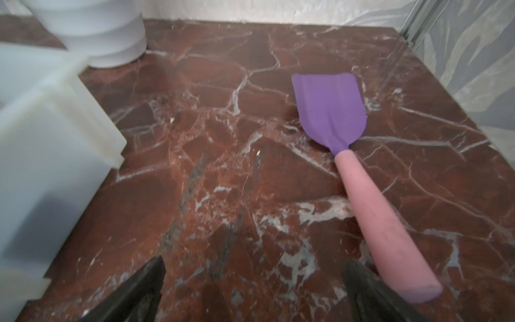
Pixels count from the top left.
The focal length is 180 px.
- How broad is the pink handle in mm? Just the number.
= 24
